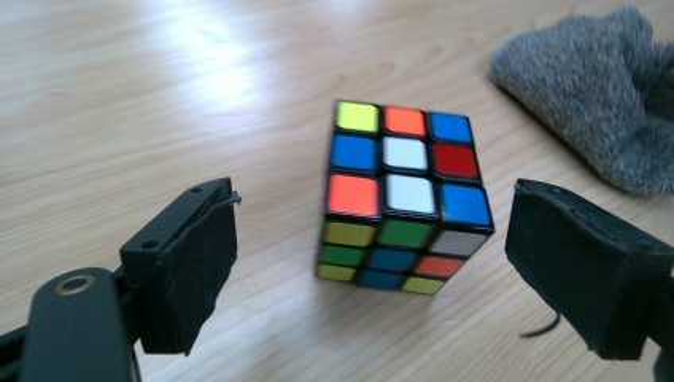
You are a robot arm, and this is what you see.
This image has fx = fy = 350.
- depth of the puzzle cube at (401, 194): 11.2 cm
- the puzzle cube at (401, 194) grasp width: 4.9 cm
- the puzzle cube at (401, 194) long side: 7.5 cm
